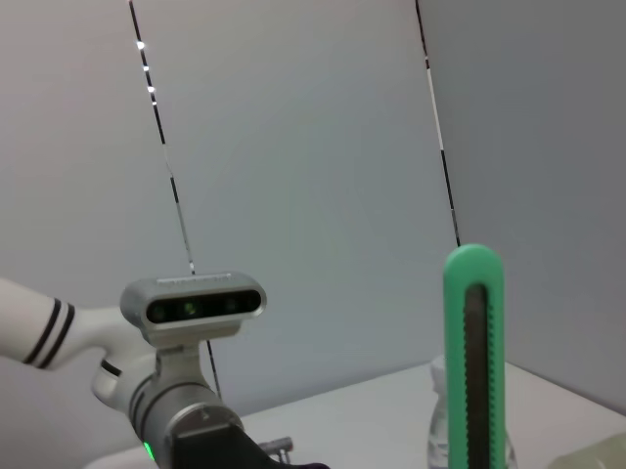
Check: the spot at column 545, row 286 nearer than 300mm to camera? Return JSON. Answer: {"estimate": false}
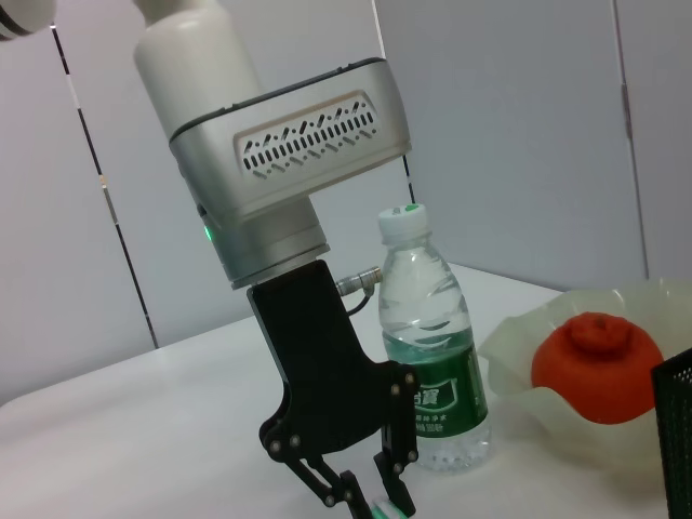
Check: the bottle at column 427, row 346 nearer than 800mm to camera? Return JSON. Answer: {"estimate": true}
